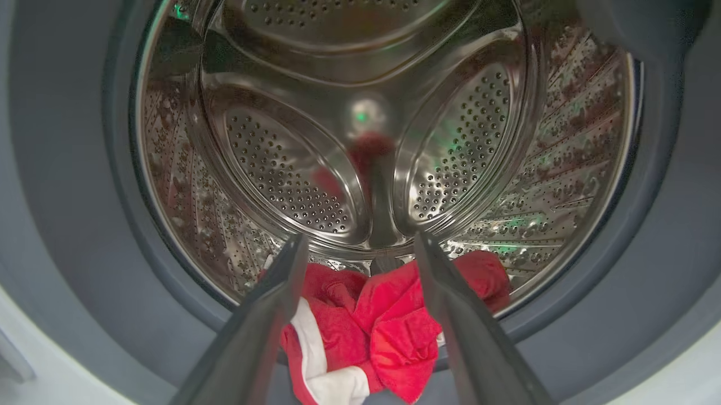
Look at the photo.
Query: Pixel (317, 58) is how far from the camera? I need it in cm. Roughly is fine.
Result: Approx. 36 cm
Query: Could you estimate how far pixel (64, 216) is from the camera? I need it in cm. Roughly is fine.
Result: Approx. 10 cm
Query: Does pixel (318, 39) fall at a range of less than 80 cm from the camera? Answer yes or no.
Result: Yes
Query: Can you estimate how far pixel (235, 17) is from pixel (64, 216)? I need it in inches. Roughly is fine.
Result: Approx. 12 in
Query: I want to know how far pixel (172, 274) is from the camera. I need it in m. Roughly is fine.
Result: Approx. 0.18 m
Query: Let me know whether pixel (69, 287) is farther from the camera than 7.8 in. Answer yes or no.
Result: No
